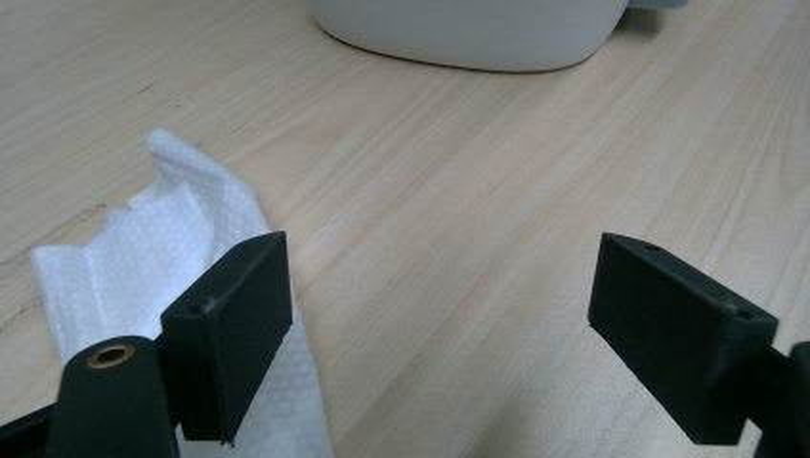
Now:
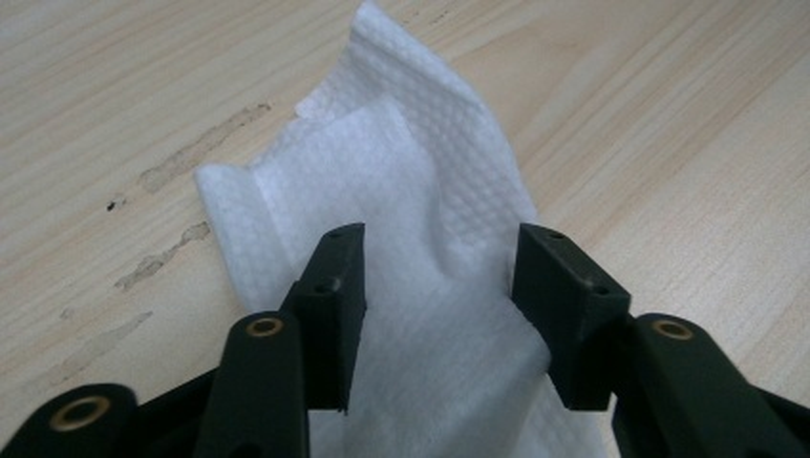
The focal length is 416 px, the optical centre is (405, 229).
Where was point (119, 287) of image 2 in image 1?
out of view
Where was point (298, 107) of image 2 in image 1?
[131, 201]
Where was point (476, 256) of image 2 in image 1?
hidden
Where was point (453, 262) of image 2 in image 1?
hidden
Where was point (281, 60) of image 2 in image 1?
[119, 171]
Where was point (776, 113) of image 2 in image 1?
[473, 157]
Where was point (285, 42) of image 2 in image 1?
[124, 159]
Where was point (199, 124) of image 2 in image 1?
[49, 225]
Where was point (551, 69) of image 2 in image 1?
[316, 150]
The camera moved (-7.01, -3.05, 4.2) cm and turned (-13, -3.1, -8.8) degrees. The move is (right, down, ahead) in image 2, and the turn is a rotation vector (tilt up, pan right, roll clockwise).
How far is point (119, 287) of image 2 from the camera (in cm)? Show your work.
In image 1: out of view, so can't triangulate
Depth ≈ 11.4 cm
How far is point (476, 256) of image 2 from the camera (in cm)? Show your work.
In image 1: hidden, so can't triangulate
Depth ≈ 9.3 cm
